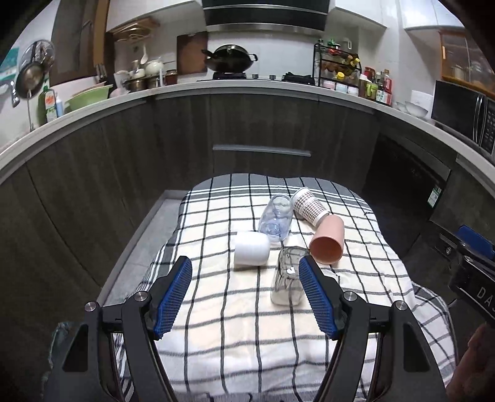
what is distance of the checked cloth to the camera
Answer in centimetres. Digits only.
Answer: 27.1
what is distance of the pink cup at x=328, y=244 to the camera
Answer in centimetres. Digits only.
Answer: 37.3
what is distance of the wok to the camera
Answer in centimetres. Digits only.
Answer: 88.2
what is distance of the white cup at x=251, y=250 to the camera
Answer in centimetres. Digits only.
Answer: 33.7
what is distance of the patterned paper cup at x=308, y=206 to the camera
Answer in centimetres. Digits only.
Answer: 45.5
